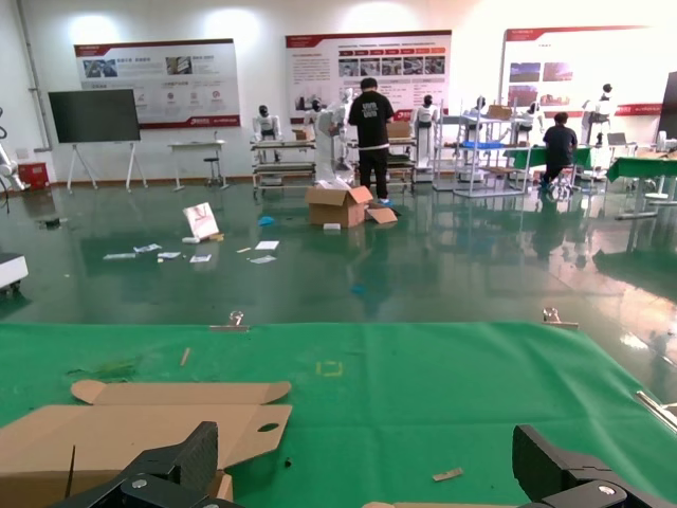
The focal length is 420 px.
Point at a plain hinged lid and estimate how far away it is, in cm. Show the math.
Location: (88, 391)
Endpoints: (71, 392), (288, 392)
Span in the image = 288 - 71 = 217 px
True span ≈ 30.1 cm
Depth = focal length * true span / span in the image = 420 * 30.1 / 217 = 58.3 cm
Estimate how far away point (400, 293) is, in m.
3.15
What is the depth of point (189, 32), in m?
6.73
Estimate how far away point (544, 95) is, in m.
6.86
